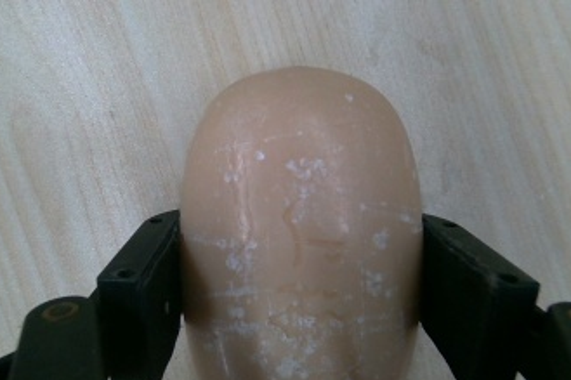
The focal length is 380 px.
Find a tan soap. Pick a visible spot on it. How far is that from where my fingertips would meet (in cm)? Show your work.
Where the fingertips would meet: at (289, 230), depth: about 11.2 cm
Tan soap: at (302, 200), depth: about 7.1 cm
Forward = object depth - fingertip depth = 7.1 - 11.2 = -4.1 cm
Right of the fingertips: about -0.1 cm
Down from the fingertips: about -0.8 cm
Straight-line distance = sqrt(forward^2 + right^2 + down^2) = sqrt((-4.1)^2 + (-0.1)^2 + (-0.8)^2) = 4.2 cm
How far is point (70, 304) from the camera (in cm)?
6.5
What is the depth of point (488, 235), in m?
0.110
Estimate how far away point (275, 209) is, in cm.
7.1
